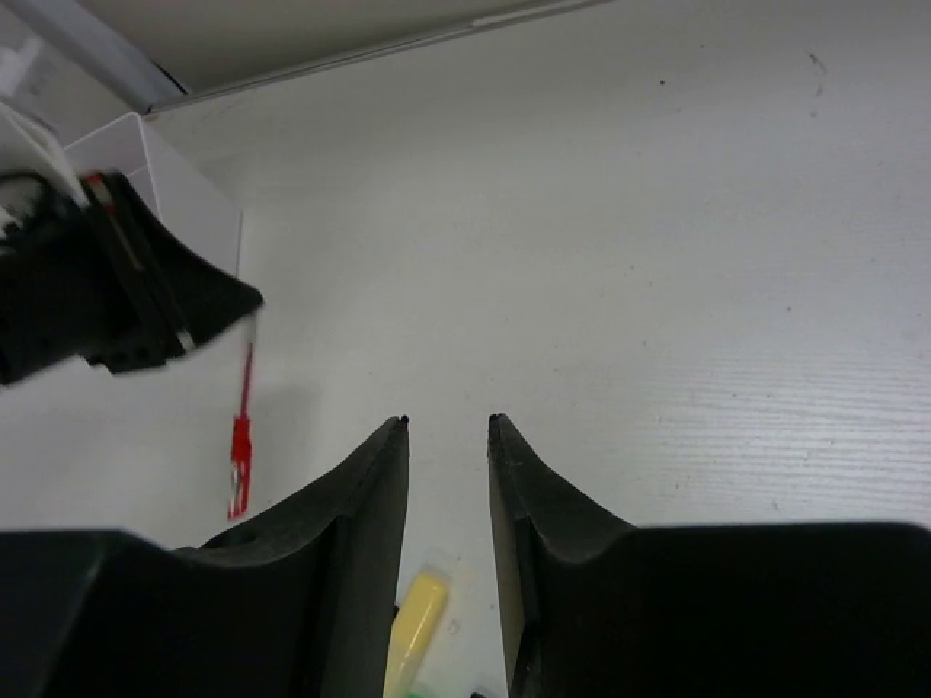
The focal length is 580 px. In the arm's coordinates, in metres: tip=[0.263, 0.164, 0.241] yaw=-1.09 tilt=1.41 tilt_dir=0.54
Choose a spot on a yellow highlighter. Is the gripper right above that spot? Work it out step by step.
Yellow highlighter: pixel (418, 617)
Spot straight below the gripper: (611, 565)
Error right in the picture: about -0.115 m
Error up in the picture: about -0.024 m
Picture right, in the arm's axes = (cos(yaw), sin(yaw)) = (cos(-1.09), sin(-1.09)) = (0.462, -0.887)
Picture up, in the arm's axes = (-sin(yaw), cos(yaw)) = (0.887, 0.462)
Move = error right * picture right + error up * picture up = -0.115 * (0.462, -0.887) + (-0.024) * (0.887, 0.462) = (-0.074, 0.091) m
Target = tip + move = (0.263, 0.164) + (-0.074, 0.091) = (0.189, 0.255) m
Length of the move = sqrt((-0.074)^2 + 0.091^2) = 0.117 m
Lined up (within 0.02 m)? 0.117 >= 0.02, so no
